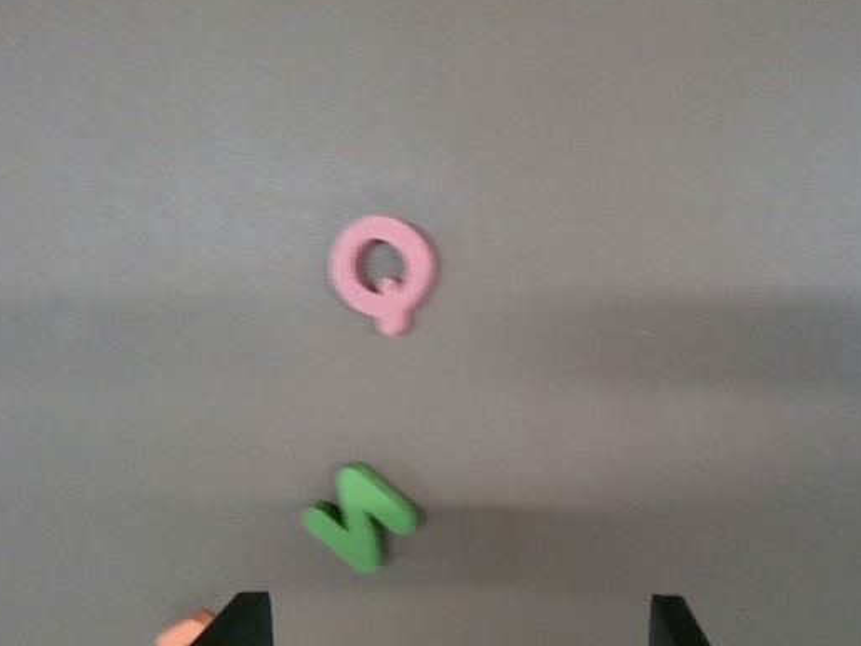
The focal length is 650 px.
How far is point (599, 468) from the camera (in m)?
0.23
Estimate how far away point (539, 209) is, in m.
0.22
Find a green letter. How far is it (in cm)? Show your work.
Position in the image: (362, 516)
Endpoints: (335, 551), (389, 484)
Span in the image = √((389 − 335)² + (551 − 484)²) = 86 px
Physical span ≈ 3.2 cm
Distance from the camera = focal length × physical span ÷ span in the image = 650 × 3.2 ÷ 86 = 24.2 cm
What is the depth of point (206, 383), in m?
0.23
